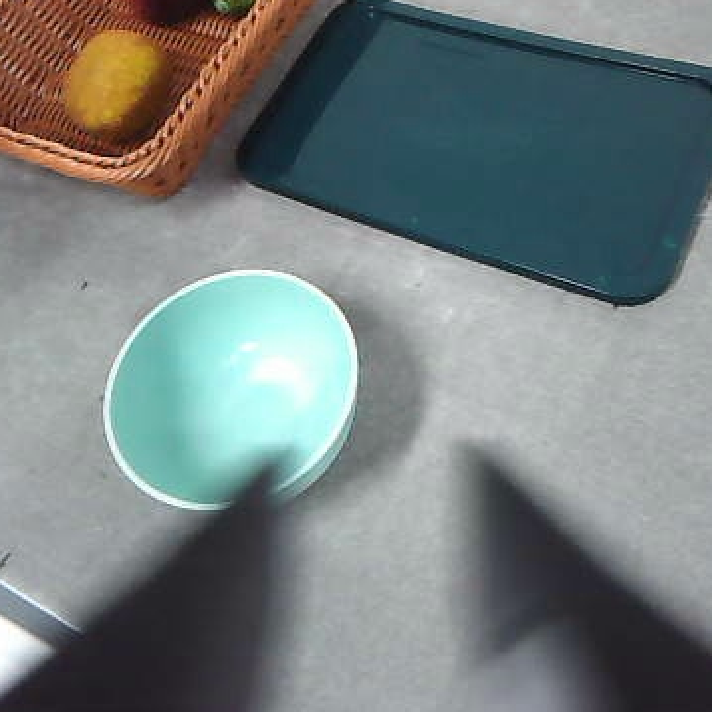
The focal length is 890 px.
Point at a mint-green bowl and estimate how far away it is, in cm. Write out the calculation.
Pixel: (231, 379)
Edge pixels: (211, 277), (246, 478)
Size in the image = √((246 − 211)² + (478 − 277)²) = 204 px
Real size ≈ 9.9 cm
Depth = focal length × real size / size in the image = 890 × 9.9 / 204 = 43.2 cm
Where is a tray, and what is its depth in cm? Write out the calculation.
Pixel: (522, 151)
Edge pixels: (294, 69), (702, 198)
Size in the image = √((702 − 294)² + (198 − 69)²) = 428 px
Real size ≈ 26.6 cm
Depth = focal length × real size / size in the image = 890 × 26.6 / 428 = 55.3 cm
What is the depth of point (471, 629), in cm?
38.3
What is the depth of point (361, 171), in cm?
52.8
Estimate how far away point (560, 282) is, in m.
0.463
